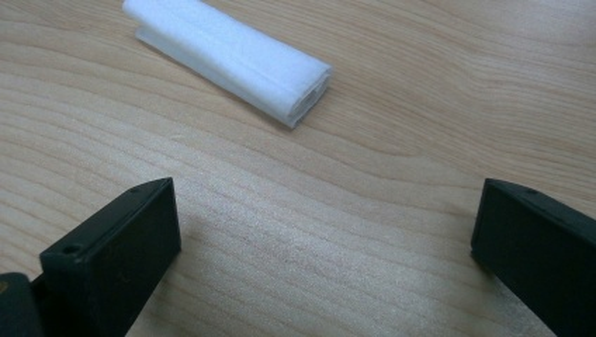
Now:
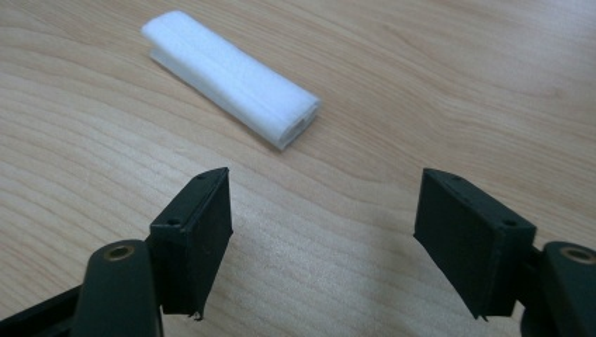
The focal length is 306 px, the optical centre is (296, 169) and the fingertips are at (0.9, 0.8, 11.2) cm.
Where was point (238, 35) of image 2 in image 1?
[232, 7]
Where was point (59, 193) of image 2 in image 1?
[42, 194]
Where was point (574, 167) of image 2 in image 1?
out of view
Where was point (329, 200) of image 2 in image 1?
[352, 180]
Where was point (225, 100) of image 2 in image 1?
[223, 75]
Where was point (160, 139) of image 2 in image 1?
[153, 126]
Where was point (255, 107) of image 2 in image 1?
[258, 80]
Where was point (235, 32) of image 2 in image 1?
[229, 4]
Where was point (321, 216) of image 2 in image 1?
[344, 200]
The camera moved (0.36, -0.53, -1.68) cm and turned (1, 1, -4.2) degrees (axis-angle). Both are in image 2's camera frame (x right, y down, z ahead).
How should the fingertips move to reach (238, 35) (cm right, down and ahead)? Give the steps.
Same point in image 1: (232, 7)
Lens distortion: small
With the camera's turn undone = (232, 7) rotated by (-1, -1, 4.2) degrees = (239, 9)
Shift in y = 9 - 35 = -26 px
Pixels from centre = 9 - 169 = -160 px
Depth = (focal length * move down - pixels from centre * move ahead) / shift = (306 * (-0.53) - (-160) * (-1.68)) / (-26) = (-162.18 - 268.8) / (-26) = -430.98 / (-26) = 16.6 cm
Right of the camera = (x - centre x) * depth / focal length = (238 - 296) * 16.6 / 306 = -3.1 cm
Down from the camera = (y - centre y) * depth / focal length = (35 - 169) * 16.6 / 306 = -7.3 cm
From the fingertips = (right, down, depth) - fingertips = (-3.1, -7.3, 16.6) - (0.9, 0.8, 11.2) = (-4.0, -8.1, 5.4) cm
Is that point where the fingertips would close? no
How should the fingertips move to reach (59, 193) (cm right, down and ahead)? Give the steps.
Same point in image 1: (42, 194)
Lens distortion: small
With the camera's turn undone = (42, 194) rotated by (-1, -1, 4.2) degrees = (31, 181)
Shift in x = 31 - 59 = -28 px
Pixels from centre = 31 - 296 = -265 px
Depth = (focal length * move right - pixels from centre * move ahead) / shift = (306 * 0.36 - (-265) * (-1.68)) / (-28) = (110.16 - 445.2) / (-28) = -335.04 / (-28) = 12.0 cm
Right of the camera = (x - centre x) * depth / focal length = (59 - 296) * 12.0 / 306 = -9.3 cm
Down from the camera = (y - centre y) * depth / focal length = (193 - 169) * 12.0 / 306 = 0.9 cm
From the fingertips = (right, down, depth) - fingertips = (-9.3, 0.9, 12.0) - (0.9, 0.8, 11.2) = (-10.2, 0.1, 0.8) cm
Is that point where the fingertips would close? no
